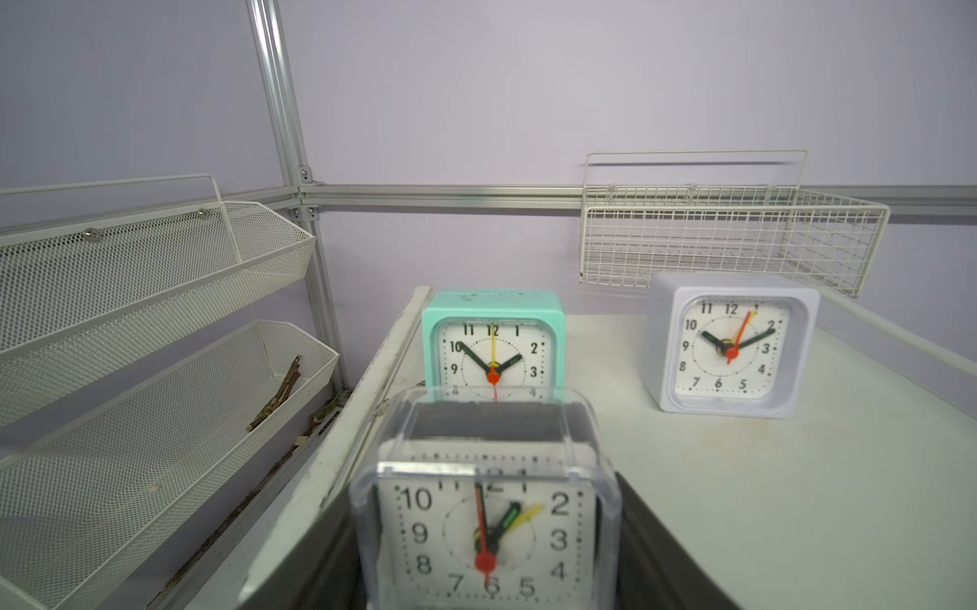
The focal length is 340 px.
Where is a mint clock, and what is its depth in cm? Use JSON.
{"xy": [492, 310], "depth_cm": 13.9}
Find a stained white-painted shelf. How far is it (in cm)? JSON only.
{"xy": [740, 501], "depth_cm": 12.9}
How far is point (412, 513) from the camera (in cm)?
7.4
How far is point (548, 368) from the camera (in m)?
0.147
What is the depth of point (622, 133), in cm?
46.6
